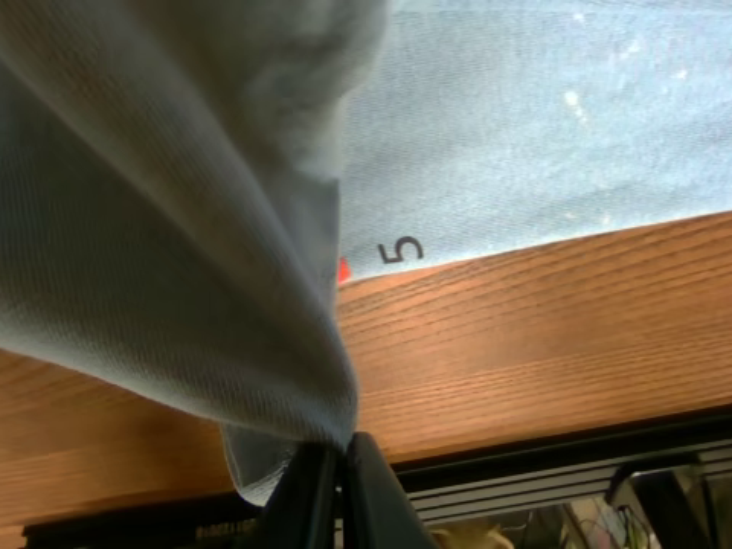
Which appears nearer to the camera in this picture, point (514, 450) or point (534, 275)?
point (534, 275)

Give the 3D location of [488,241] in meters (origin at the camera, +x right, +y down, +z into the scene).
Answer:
(0.041, -0.011, 0.168)

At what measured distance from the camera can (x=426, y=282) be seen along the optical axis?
19.3 cm

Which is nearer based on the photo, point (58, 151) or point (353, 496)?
point (353, 496)

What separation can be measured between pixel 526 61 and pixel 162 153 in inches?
3.72

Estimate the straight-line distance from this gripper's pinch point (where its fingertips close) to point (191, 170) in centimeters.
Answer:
7.4

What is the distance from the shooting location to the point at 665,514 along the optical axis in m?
0.287

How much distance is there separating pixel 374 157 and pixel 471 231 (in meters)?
0.043

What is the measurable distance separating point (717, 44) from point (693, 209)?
5.6 centimetres

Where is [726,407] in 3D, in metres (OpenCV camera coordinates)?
(0.209, 0.078, 0.294)

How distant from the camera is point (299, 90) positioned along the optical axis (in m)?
0.118

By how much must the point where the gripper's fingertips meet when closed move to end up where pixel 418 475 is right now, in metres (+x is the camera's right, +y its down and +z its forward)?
(0.037, 0.088, 0.207)

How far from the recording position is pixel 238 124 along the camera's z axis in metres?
0.120

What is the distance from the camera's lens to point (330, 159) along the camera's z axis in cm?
13.7

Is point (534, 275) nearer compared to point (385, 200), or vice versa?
point (385, 200)

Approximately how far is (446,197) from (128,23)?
9.8 cm

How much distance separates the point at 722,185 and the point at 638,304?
0.067 metres

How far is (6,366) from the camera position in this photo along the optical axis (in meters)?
0.201

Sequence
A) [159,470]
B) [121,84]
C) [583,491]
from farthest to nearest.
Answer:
[583,491]
[159,470]
[121,84]

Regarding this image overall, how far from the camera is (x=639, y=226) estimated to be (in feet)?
0.558

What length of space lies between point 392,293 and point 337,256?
0.133 feet

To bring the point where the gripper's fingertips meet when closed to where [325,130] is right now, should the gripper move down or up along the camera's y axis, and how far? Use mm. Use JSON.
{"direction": "up", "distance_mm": 72}

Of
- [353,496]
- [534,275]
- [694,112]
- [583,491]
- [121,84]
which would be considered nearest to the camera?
[353,496]

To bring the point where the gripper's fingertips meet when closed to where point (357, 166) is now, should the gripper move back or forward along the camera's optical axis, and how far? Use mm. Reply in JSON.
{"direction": "forward", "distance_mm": 52}

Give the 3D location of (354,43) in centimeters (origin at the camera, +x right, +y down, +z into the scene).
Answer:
(-0.3, -5.3, 11.4)

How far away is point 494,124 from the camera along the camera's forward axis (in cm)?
14.2

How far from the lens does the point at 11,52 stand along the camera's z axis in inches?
4.08
